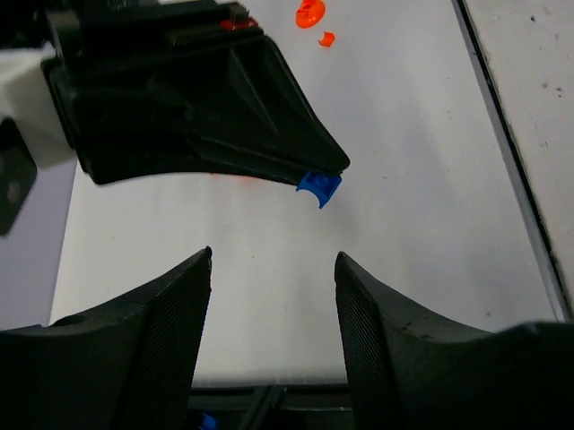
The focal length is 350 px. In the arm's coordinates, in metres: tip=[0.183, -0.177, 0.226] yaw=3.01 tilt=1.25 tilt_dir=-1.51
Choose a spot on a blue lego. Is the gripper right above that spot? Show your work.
Blue lego: pixel (324, 185)
Spot straight below the gripper: (396, 300)
Error right in the picture ≈ 0.016 m (measured in the arm's xy plane; from this camera angle, the point appears left of the landing spot)
Error up in the picture ≈ 0.036 m
Picture right, in the arm's axes = (cos(yaw), sin(yaw)) = (cos(3.01), sin(3.01)) = (-0.991, 0.131)
Picture up, in the arm's axes = (-sin(yaw), cos(yaw)) = (-0.131, -0.991)
Move = error right × picture right + error up × picture up = 0.016 × (-0.991, 0.131) + 0.036 × (-0.131, -0.991) = (-0.021, -0.034) m
New position = tip + move = (0.183, -0.177) + (-0.021, -0.034) = (0.162, -0.211) m
Distance to move = √((-0.021)² + (-0.034)²) = 0.040 m
Lined up (within 0.02 m)? 0.040 ≥ 0.02, so no
